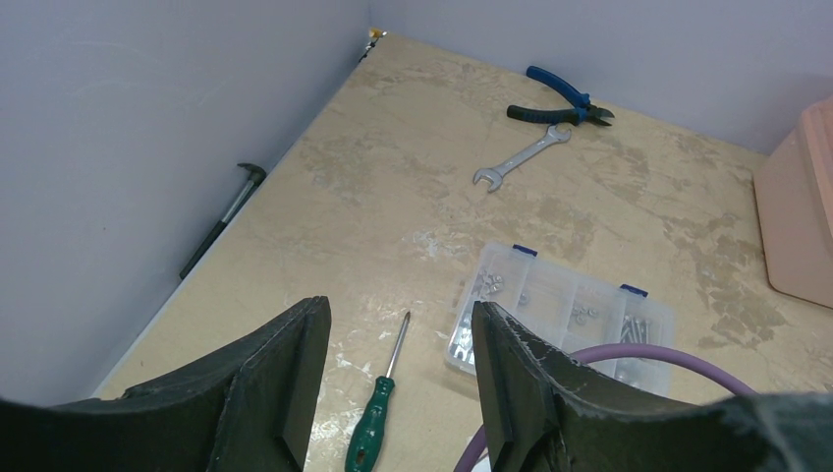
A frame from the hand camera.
(1) Turn the image a quarter turn counterclockwise. Which of the green screwdriver at (368, 433) or the wrench at (495, 172) would then be further left? Answer in JSON.
Solution: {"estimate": "the wrench"}
(2) If you pan a magnifier upward starting at the photo's bottom edge, which of the green screwdriver at (368, 433) or the wrench at (495, 172) does it pass over first? Answer in JSON.
Solution: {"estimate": "the green screwdriver"}
(3) If a scanner read the photo column by column starting from the right, which would it reach first: the wrench at (495, 172) or the green screwdriver at (368, 433)? Answer in JSON.
Solution: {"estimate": "the wrench"}
(4) To swap the places of the green screwdriver at (368, 433) and the wrench at (495, 172), which way in the image must the green screwdriver at (368, 433) move, right or left? Answer in JSON.
Solution: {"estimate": "right"}
